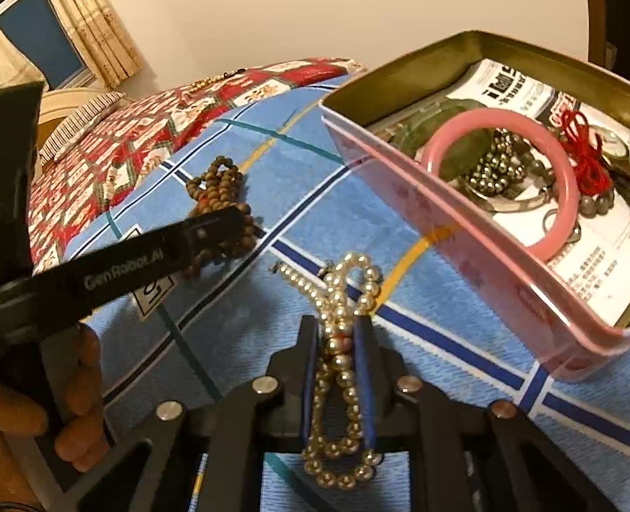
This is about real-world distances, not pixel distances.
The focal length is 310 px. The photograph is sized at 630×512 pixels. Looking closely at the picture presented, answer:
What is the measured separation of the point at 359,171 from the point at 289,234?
0.055m

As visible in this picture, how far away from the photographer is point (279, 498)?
9.1 centimetres

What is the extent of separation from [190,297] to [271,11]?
5.309 ft

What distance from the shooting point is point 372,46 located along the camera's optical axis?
1.120 m

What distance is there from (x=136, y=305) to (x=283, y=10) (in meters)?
1.559

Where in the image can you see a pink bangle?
[532, 185]

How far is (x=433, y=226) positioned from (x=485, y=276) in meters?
0.032

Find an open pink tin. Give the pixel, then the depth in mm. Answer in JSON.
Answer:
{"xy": [466, 246], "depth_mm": 103}

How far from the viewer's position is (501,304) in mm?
98

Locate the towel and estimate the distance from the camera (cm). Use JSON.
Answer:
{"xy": [440, 347], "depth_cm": 10.9}

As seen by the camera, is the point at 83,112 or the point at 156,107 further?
the point at 83,112

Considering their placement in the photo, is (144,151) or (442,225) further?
(144,151)

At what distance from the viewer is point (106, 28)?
1231mm

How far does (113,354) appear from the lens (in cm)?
16.4

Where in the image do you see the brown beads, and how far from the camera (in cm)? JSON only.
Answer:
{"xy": [219, 185], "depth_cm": 20.7}

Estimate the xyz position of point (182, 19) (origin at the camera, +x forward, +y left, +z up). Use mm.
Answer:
(1495, 914, 1571)

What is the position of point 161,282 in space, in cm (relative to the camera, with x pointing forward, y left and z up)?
(19.1, 10.3, -1.8)

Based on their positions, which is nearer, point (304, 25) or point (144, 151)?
point (144, 151)

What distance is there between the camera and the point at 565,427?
0.069m

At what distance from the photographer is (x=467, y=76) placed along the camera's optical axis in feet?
0.634

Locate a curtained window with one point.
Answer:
(34, 22)

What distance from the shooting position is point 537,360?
0.090 metres

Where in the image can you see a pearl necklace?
[344, 307]
